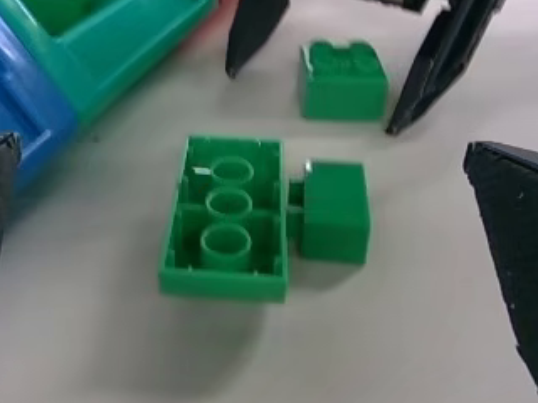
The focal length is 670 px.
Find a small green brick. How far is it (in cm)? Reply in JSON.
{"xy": [342, 78], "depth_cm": 25.7}
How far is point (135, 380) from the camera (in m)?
0.162
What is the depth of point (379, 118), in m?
0.262
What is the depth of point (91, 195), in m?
0.223
